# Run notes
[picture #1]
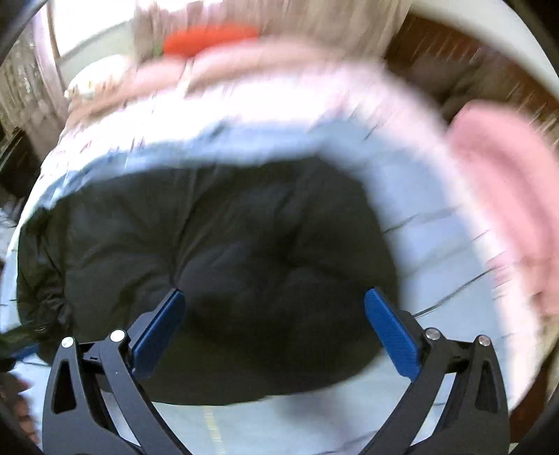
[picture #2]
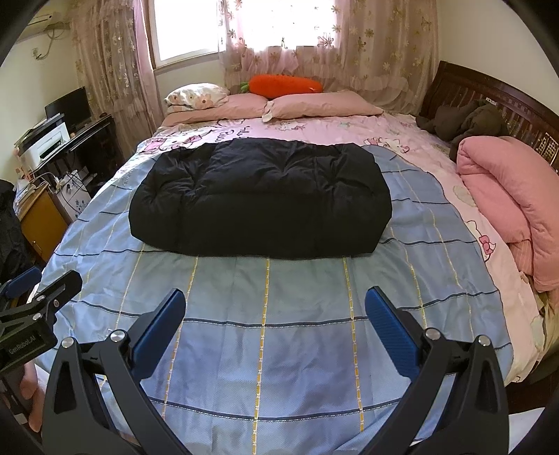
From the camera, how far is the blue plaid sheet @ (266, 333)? Roughly 0.319 metres
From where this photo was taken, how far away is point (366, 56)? Roughly 1.038 metres
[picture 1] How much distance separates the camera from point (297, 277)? Roughly 0.181 metres
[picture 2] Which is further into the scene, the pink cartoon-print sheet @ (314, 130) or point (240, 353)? The pink cartoon-print sheet @ (314, 130)
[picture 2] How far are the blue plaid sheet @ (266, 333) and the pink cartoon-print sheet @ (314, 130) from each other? Roughly 0.884 metres
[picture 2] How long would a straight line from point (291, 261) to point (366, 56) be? Roughly 1.525 metres
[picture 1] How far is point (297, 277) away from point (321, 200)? Roughly 0.071 metres
